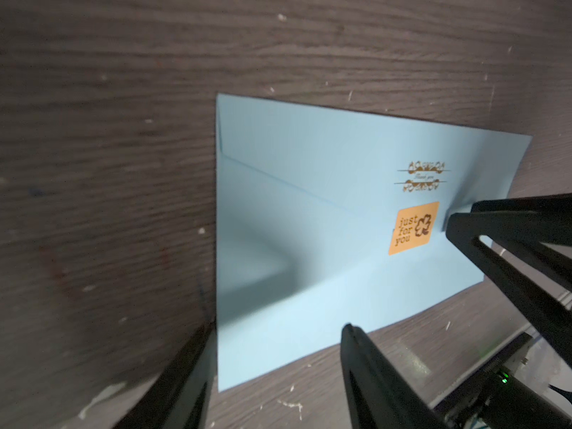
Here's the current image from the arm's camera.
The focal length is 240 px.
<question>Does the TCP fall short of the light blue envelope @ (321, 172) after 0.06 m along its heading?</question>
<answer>no</answer>
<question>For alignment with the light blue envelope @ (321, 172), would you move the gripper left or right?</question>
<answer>right</answer>
